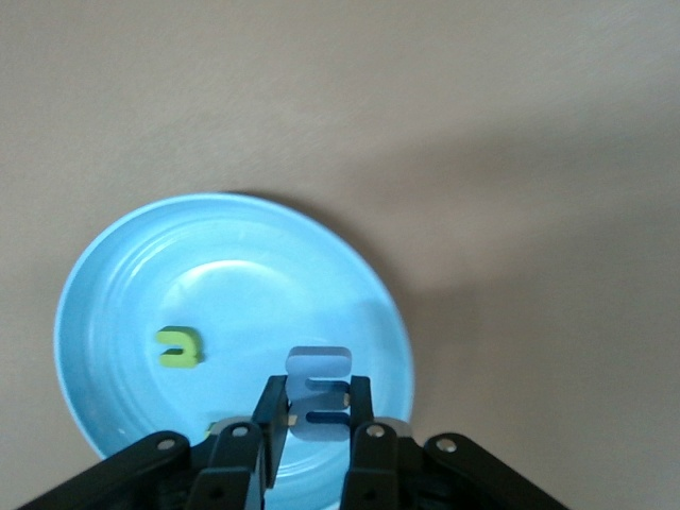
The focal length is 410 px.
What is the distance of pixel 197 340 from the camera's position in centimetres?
24.0

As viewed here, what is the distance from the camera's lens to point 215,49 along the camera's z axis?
8.22 inches

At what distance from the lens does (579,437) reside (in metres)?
0.24

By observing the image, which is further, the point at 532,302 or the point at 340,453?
the point at 340,453

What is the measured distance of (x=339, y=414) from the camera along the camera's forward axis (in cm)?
15.4

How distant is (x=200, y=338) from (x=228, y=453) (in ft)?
0.48

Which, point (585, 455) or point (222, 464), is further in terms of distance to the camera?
point (585, 455)

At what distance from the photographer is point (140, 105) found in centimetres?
21.9

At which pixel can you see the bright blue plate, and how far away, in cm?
[107, 276], 23.1 cm

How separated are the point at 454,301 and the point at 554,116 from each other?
0.346 ft

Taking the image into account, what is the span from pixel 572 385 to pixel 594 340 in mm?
29

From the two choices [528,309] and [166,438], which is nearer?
[166,438]

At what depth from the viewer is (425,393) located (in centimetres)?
24.0

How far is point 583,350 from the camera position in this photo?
0.738 feet

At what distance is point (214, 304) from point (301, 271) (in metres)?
0.06

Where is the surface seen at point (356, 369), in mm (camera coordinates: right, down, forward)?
(7, 62, 235)

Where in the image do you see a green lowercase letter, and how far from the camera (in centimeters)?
(191, 345), 23.6 centimeters

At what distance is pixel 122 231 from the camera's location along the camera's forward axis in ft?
0.69

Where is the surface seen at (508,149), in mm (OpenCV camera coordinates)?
(83, -55, 205)
